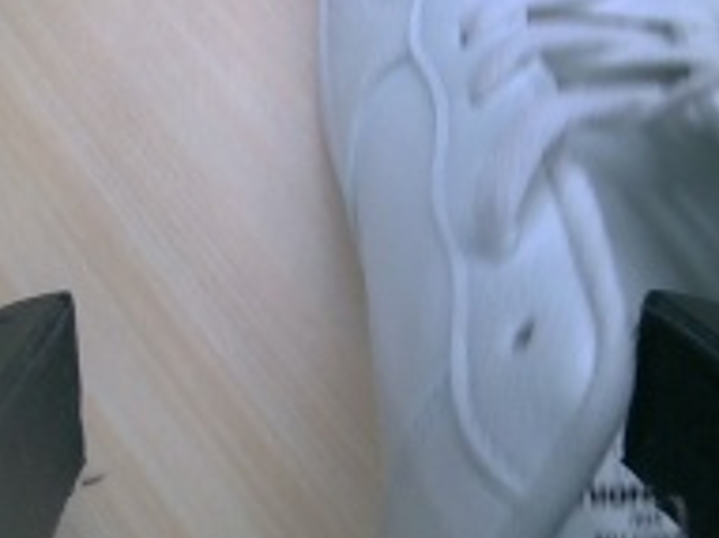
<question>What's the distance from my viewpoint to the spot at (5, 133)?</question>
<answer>approximately 22.0 centimetres</answer>
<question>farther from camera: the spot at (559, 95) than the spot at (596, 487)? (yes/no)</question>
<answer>no</answer>
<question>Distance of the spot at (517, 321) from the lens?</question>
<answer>approximately 10.8 centimetres</answer>
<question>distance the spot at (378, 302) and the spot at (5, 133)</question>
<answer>approximately 13.0 centimetres</answer>
